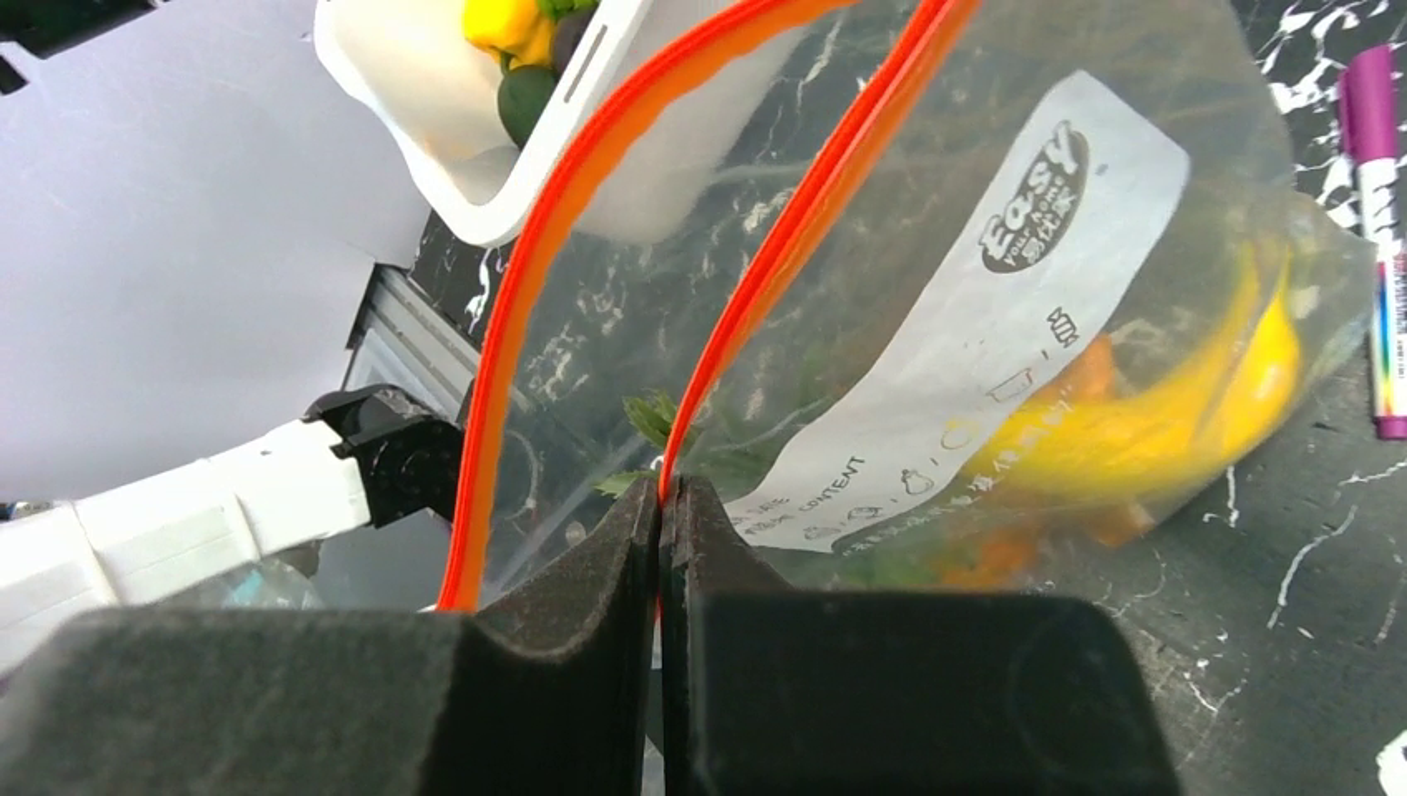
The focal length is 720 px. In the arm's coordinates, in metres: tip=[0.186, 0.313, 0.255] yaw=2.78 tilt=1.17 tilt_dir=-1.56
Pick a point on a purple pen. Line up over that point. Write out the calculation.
Purple pen: at (1374, 216)
Spot straight below the gripper: (1009, 501)
Error right in the picture: about 0.135 m
Error up in the picture: about 0.100 m
Picture right, in the arm's axes = (cos(yaw), sin(yaw)) = (cos(2.78), sin(2.78)) = (-0.935, 0.354)
Picture up, in the arm's axes = (-sin(yaw), cos(yaw)) = (-0.354, -0.935)
Move = error right * picture right + error up * picture up = 0.135 * (-0.935, 0.354) + 0.100 * (-0.354, -0.935) = (-0.162, -0.046) m
Target = tip + move = (0.186, 0.313) + (-0.162, -0.046) = (0.024, 0.267) m
Distance to move = sqrt((-0.162)^2 + (-0.046)^2) = 0.168 m
Lined up before the move (within 0.02 m)? 0.168 >= 0.02, so no
